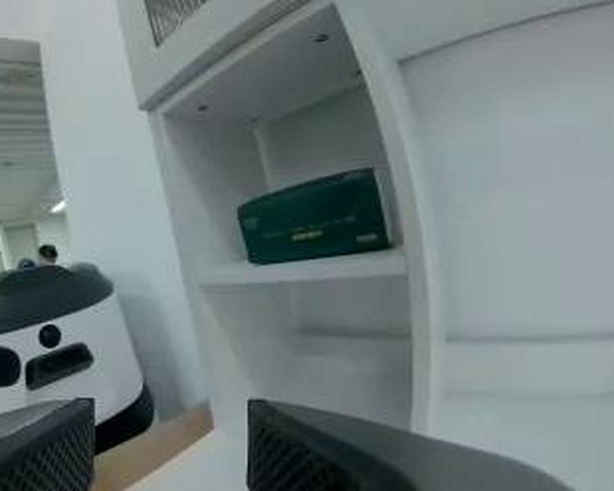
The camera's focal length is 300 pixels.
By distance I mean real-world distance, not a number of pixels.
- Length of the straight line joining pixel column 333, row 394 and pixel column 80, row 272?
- Pixel column 333, row 394 and pixel column 80, row 272 are 64.4cm apart.
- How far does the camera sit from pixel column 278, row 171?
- From the lens, pixel column 278, row 171 is about 58.0cm away.
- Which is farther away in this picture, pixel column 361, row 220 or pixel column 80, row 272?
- Seen from the camera, of pixel column 361, row 220 and pixel column 80, row 272 the further one is pixel column 80, row 272.
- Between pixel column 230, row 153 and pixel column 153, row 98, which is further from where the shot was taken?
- Seen from the camera, of pixel column 153, row 98 and pixel column 230, row 153 the further one is pixel column 230, row 153.
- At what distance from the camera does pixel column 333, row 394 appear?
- The estimated depth of pixel column 333, row 394 from the camera is 48.5cm.
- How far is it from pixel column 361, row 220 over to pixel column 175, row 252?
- The Euclidean distance from pixel column 361, row 220 to pixel column 175, row 252 measures 61.2cm.
